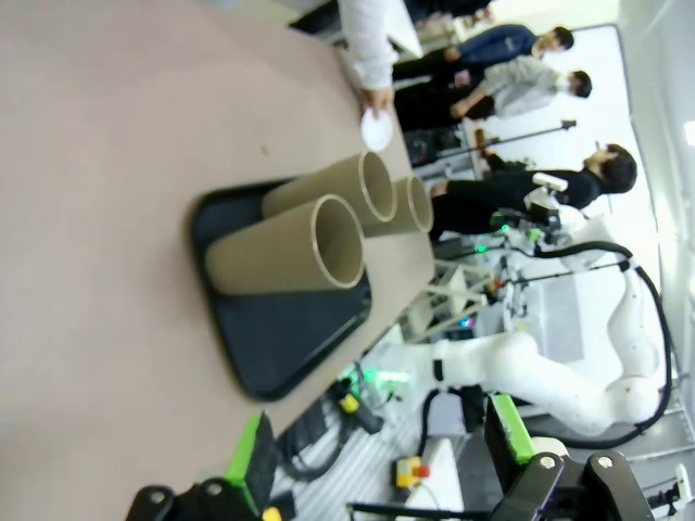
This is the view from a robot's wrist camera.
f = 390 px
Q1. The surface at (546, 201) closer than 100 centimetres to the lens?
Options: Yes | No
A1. Yes

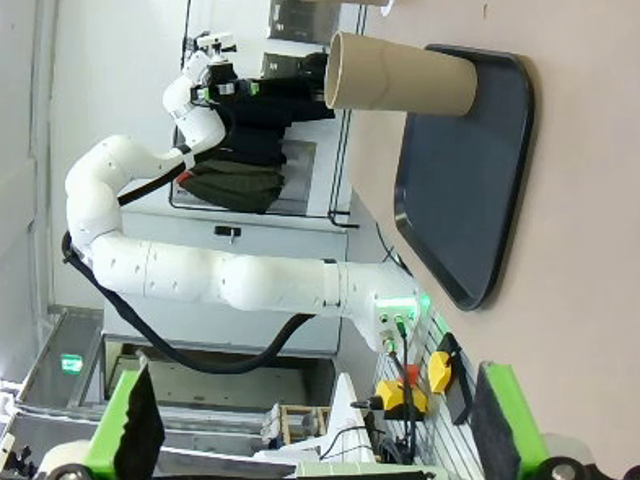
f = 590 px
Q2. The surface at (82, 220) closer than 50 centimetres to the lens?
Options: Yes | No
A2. No

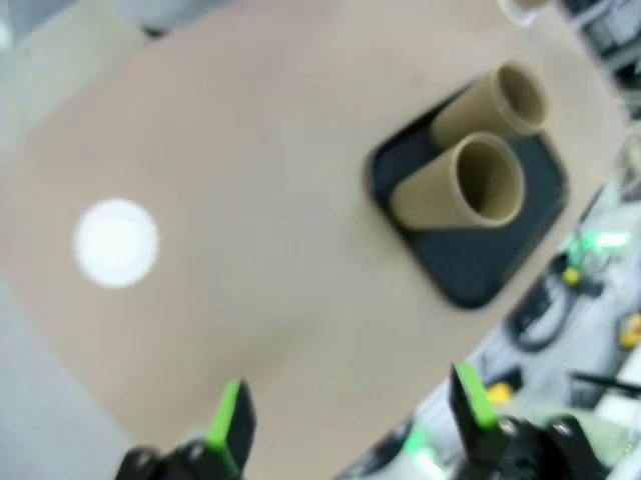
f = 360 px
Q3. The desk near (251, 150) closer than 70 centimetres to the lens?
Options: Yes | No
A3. Yes

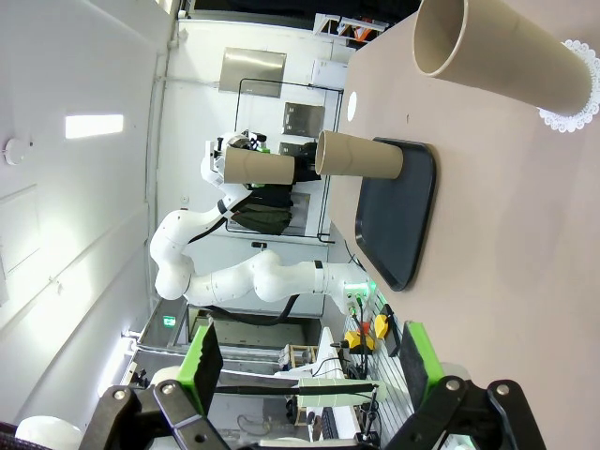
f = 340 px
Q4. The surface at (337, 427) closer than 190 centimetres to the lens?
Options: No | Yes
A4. Yes

